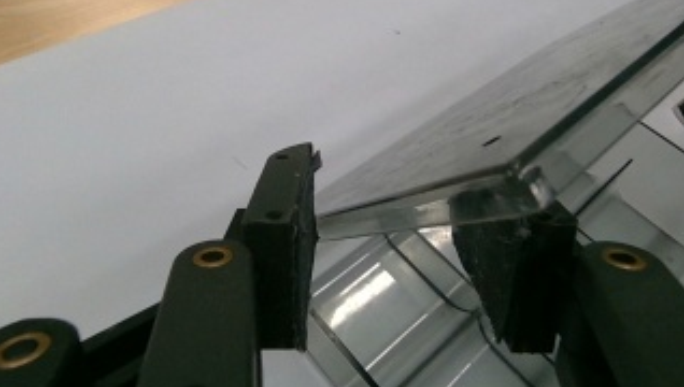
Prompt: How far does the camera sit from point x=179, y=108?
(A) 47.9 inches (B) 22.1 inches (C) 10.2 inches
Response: C

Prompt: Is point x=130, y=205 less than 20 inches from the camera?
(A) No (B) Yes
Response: B

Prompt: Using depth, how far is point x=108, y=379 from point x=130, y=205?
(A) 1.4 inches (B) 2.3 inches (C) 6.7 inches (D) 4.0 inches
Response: C

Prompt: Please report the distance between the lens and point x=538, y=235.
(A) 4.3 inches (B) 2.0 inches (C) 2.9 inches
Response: C

